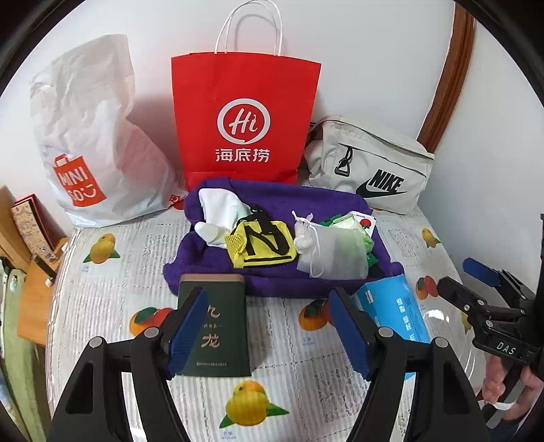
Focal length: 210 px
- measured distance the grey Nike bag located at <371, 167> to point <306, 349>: 36.5 centimeters
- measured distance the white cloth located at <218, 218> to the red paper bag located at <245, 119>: 16.5 centimeters
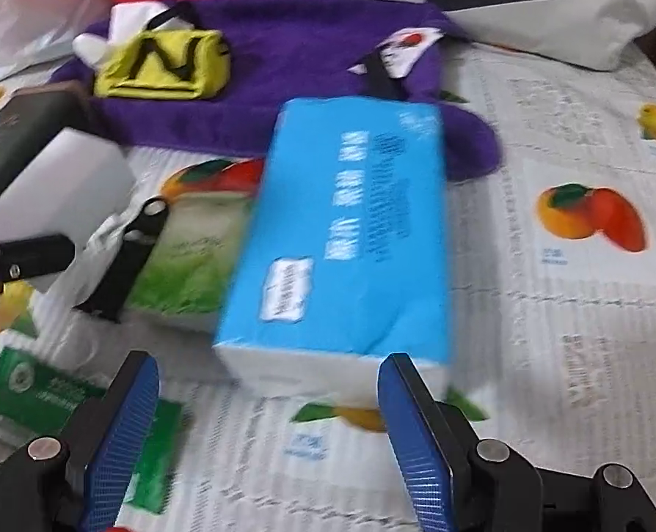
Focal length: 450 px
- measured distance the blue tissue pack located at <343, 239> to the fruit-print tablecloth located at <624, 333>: 16.7 centimeters
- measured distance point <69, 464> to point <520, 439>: 18.2 centimeters
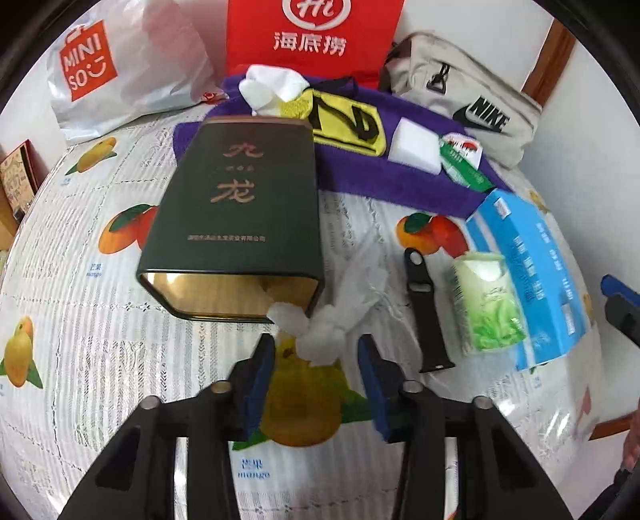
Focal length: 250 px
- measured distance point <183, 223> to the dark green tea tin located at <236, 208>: 2.3 centimeters
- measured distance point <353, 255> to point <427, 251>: 6.8 centimeters
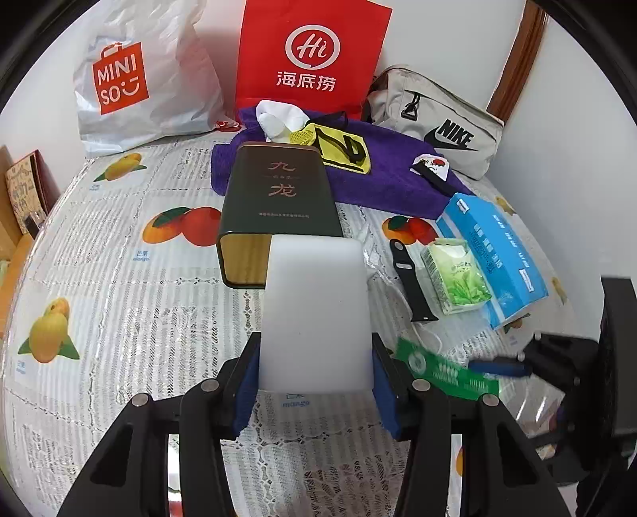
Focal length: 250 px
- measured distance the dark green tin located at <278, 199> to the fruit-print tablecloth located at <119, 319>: 15.0 centimeters
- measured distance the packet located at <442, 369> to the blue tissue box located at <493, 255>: 13.2 centimeters
